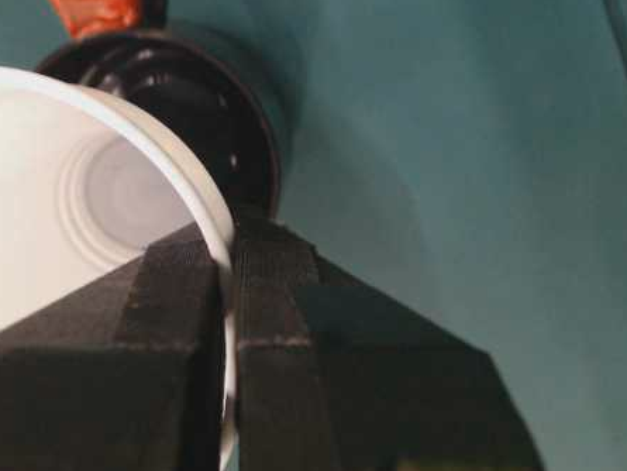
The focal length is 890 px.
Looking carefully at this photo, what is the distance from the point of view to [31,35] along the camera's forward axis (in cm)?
27.7

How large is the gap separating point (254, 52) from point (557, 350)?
5.48 inches

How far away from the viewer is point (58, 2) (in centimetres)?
20.2

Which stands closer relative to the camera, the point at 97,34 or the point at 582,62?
the point at 97,34

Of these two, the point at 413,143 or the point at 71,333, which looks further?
the point at 413,143

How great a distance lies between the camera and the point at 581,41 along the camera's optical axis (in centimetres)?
27.1

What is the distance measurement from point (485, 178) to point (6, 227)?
165mm

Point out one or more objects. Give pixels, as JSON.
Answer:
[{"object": "holder", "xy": [226, 112]}]

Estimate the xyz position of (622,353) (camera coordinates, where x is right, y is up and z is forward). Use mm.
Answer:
(102, -39, 295)

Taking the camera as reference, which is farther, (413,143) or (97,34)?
(413,143)

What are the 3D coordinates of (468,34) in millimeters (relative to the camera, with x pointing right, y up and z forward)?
(47, 62, 272)

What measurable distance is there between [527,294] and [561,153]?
0.047 meters

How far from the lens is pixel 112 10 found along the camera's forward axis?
20.1cm

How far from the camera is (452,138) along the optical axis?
0.918 feet

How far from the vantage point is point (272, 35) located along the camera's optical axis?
274 millimetres

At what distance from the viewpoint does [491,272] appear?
0.290 m

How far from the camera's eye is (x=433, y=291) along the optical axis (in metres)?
0.292
